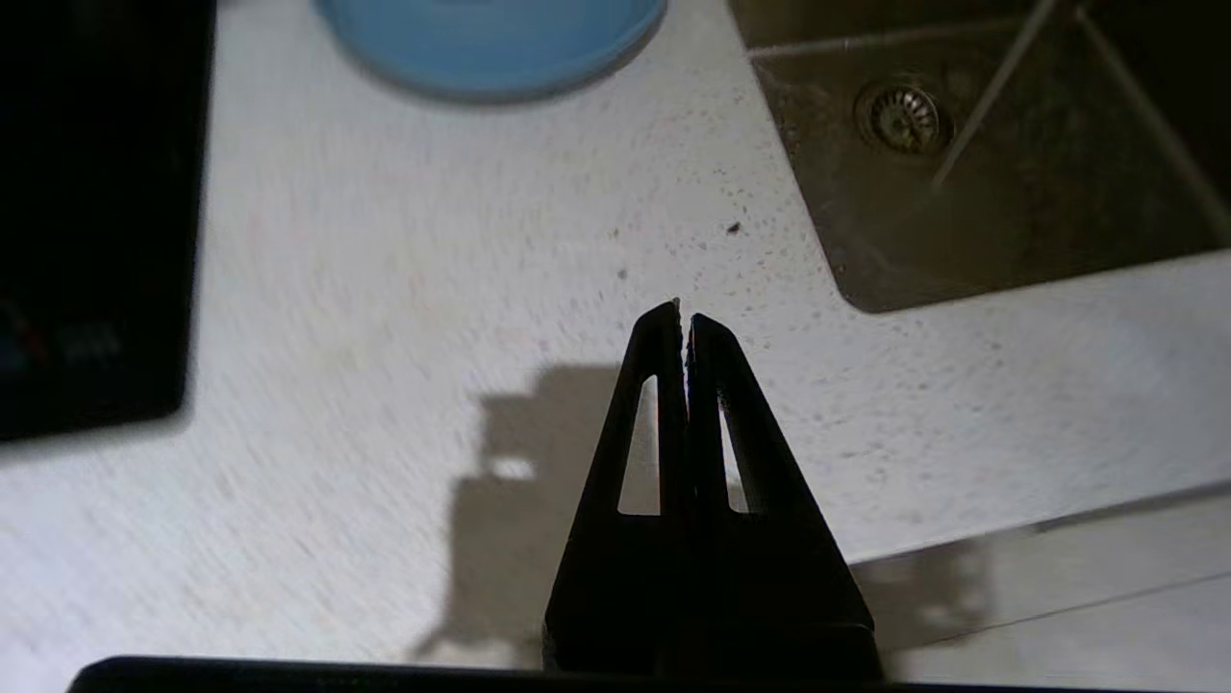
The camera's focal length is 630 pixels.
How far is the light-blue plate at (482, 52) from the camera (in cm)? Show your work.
Real span ≈ 14.6 cm
Edge pixels: (346, 52), (637, 52)
Span in pixels = 637 - 346 = 291 px
Depth = focal length * real span / span in pixels = 630 * 14.6 / 291 = 31.6 cm
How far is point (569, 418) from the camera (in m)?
0.247
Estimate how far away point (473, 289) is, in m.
0.267
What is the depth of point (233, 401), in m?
0.244
